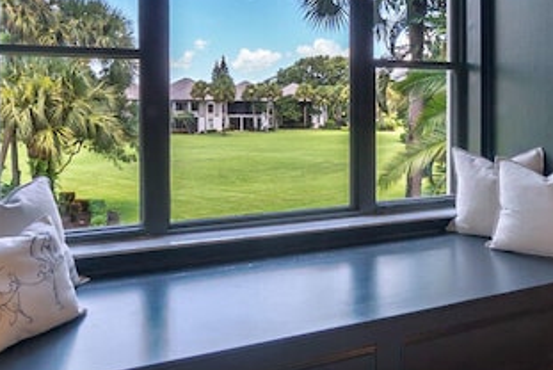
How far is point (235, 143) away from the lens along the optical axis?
2.35 meters

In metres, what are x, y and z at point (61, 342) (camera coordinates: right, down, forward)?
(-0.61, 0.43, 1.44)

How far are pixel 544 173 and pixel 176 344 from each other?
1.94 metres

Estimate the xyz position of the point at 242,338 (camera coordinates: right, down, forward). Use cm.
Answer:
(-10, 43, 146)

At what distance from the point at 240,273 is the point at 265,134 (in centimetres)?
74

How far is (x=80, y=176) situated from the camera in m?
2.07

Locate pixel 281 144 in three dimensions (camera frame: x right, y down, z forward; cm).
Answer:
(3, -22, 246)

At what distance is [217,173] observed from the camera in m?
2.31

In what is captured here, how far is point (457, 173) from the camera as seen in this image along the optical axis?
250cm

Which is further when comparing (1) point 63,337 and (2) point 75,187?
(2) point 75,187

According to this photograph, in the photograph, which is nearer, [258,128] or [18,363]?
[18,363]

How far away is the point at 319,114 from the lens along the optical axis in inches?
97.9

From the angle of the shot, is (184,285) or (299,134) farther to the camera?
(299,134)

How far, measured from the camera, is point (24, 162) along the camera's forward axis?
1.97m

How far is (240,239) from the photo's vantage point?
7.10 feet

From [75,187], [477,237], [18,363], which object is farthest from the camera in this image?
[477,237]

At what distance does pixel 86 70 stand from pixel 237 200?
2.97ft

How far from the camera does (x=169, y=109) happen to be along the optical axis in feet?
6.97

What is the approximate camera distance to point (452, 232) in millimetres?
2555

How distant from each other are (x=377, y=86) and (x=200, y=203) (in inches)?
44.6

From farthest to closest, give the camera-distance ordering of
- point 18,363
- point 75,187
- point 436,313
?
point 75,187 → point 436,313 → point 18,363

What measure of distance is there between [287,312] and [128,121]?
3.49ft

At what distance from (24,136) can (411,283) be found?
164 centimetres
